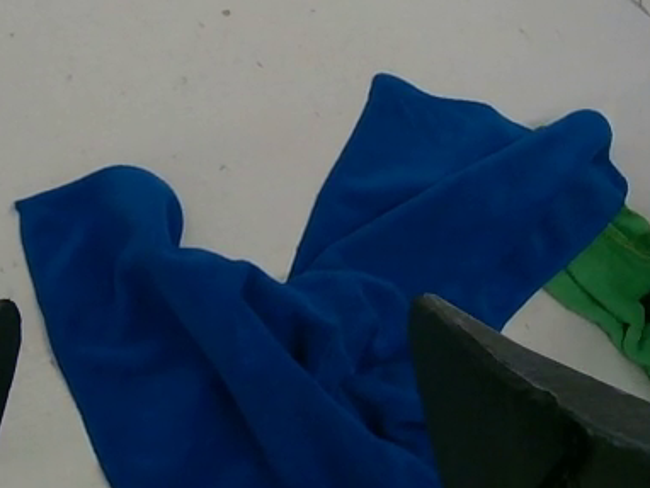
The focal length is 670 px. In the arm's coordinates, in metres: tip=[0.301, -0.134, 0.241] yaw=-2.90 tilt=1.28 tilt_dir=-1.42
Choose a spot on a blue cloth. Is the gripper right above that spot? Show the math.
Blue cloth: pixel (249, 403)
Where the gripper would land: (104, 415)
Gap right in the picture: about 0.072 m
Gap up in the picture: about 0.006 m
Picture right, in the arm's axes = (cos(yaw), sin(yaw)) = (cos(-2.90), sin(-2.90)) = (-0.971, -0.239)
Picture up, in the arm's axes = (-sin(yaw), cos(yaw)) = (0.239, -0.971)
Move = gap right * picture right + gap up * picture up = 0.072 * (-0.971, -0.239) + 0.006 * (0.239, -0.971) = (-0.068, -0.023) m
Target = tip + move = (0.301, -0.134) + (-0.068, -0.023) = (0.233, -0.157) m
Distance to move = sqrt((-0.068)^2 + (-0.023)^2) = 0.072 m
Lined up (within 0.02 m)? 0.072 >= 0.02, so no
